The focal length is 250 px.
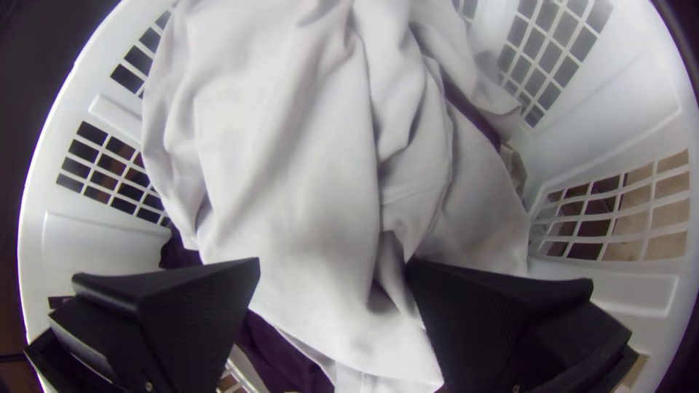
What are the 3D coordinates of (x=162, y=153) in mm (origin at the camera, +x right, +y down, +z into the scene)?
(-115, -33, 141)

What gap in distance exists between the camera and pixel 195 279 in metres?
0.061

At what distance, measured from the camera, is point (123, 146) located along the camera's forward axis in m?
0.186

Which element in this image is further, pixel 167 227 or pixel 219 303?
pixel 167 227

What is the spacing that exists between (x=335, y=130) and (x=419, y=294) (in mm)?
78

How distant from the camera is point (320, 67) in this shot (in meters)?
0.099

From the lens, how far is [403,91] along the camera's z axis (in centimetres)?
9.6

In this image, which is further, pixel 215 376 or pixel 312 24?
pixel 312 24

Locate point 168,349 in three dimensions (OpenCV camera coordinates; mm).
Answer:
(-40, 37, 44)

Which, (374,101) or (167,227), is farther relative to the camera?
(167,227)

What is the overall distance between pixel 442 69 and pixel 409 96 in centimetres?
5.0

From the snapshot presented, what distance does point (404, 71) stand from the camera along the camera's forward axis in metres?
0.094

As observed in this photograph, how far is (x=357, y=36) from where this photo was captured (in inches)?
3.84

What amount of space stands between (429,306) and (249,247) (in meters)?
0.093

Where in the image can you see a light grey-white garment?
(292, 167)

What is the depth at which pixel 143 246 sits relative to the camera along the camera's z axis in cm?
26.1

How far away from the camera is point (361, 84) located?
97mm
